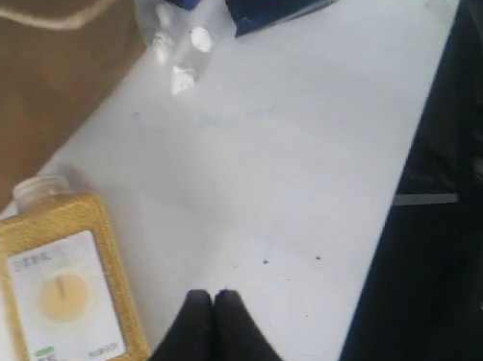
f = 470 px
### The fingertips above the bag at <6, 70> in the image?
no

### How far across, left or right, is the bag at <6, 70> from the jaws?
left: 11.5 centimetres

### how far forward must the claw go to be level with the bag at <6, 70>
17.6 centimetres

